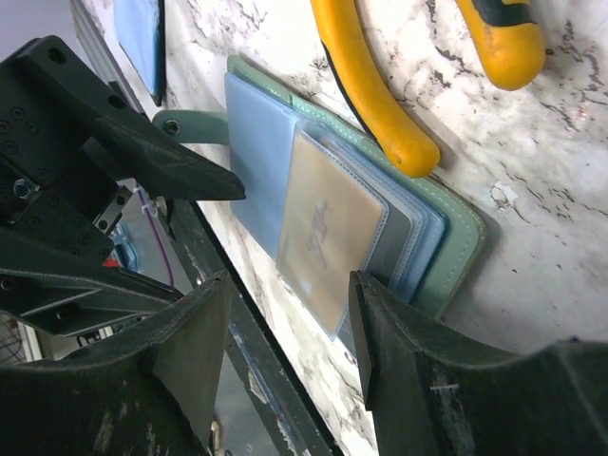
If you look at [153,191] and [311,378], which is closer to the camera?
[153,191]

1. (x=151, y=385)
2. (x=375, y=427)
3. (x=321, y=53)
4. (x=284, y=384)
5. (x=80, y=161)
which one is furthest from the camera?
(x=284, y=384)

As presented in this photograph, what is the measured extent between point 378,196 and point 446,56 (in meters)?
0.05

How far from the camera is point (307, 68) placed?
0.516ft

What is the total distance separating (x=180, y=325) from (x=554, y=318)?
0.334 ft

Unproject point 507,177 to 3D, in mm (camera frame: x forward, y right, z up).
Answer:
(102, 55, 15)

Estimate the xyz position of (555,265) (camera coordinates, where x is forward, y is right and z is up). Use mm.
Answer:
(99, 67, -9)

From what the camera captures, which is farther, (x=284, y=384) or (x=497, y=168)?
(x=284, y=384)

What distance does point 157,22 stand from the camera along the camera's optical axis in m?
0.27

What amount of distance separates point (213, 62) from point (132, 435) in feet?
0.71

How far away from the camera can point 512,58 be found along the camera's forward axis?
0.08 m

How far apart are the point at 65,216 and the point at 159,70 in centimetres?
15.9

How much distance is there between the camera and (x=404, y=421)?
0.07 meters

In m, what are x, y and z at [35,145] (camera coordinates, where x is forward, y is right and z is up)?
(0.187, -0.138, 0.043)

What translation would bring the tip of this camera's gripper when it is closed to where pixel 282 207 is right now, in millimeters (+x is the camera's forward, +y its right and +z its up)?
(42, -7, 31)

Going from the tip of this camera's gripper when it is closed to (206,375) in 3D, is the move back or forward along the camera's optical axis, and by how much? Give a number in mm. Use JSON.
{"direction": "back", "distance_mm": 40}

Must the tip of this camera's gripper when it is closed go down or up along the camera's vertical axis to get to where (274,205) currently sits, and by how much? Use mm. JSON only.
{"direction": "up", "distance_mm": 33}

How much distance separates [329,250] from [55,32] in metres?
0.65

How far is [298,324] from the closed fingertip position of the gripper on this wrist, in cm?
10.5

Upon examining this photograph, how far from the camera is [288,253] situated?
0.654ft

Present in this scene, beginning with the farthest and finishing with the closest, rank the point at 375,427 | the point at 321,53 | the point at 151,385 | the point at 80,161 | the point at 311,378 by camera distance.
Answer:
the point at 311,378 > the point at 80,161 > the point at 321,53 > the point at 375,427 > the point at 151,385

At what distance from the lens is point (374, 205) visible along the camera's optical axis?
0.13 m

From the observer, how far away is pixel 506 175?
0.335 feet

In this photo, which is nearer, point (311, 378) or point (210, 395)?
point (210, 395)

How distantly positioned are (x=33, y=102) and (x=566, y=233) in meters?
0.23

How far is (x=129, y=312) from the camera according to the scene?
0.18 metres

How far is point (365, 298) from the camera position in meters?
0.12
